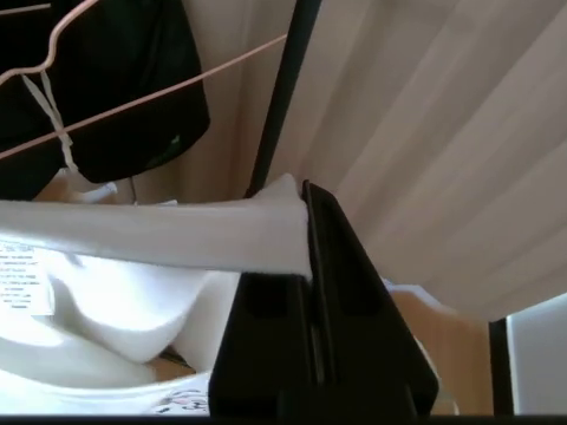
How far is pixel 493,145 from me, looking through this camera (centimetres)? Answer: Around 81.8 centimetres
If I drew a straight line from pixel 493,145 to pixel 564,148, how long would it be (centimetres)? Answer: Around 12.5 centimetres
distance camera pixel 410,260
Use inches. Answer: Around 50.5 inches
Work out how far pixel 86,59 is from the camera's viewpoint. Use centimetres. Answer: Around 48.9 centimetres
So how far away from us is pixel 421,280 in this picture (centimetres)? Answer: Around 137.3 centimetres
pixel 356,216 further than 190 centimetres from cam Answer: No
